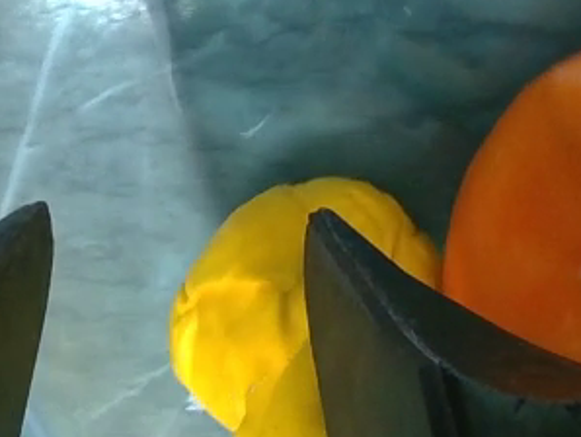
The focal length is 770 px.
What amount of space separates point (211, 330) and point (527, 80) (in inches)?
3.54

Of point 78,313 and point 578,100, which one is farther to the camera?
point 78,313

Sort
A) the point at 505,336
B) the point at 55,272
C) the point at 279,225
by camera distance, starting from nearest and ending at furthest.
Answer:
the point at 505,336 → the point at 279,225 → the point at 55,272

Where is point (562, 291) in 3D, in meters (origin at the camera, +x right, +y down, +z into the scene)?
(0.043, 0.011, 0.131)

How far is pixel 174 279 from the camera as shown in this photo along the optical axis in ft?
0.730

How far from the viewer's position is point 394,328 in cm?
9.1

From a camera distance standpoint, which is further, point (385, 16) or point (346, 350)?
point (385, 16)

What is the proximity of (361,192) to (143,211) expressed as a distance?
6.6 cm

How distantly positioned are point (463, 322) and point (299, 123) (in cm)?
10.5

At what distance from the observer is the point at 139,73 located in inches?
7.46

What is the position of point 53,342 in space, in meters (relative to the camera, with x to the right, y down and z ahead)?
(-0.076, 0.039, 0.243)

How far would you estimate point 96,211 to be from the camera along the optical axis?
0.702 feet

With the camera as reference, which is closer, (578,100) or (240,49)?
(578,100)

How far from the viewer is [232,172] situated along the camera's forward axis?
201 mm

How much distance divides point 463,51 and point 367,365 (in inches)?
4.04

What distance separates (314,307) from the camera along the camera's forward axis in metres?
0.136

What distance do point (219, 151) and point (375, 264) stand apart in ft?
0.303

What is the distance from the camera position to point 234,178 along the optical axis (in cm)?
20.2

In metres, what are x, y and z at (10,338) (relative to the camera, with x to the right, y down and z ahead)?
(-0.043, 0.019, 0.117)

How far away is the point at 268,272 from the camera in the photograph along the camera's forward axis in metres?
0.165

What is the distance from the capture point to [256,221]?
17.3 centimetres

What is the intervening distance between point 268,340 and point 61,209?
0.282 feet

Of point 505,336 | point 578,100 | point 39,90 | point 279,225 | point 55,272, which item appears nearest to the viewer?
point 505,336
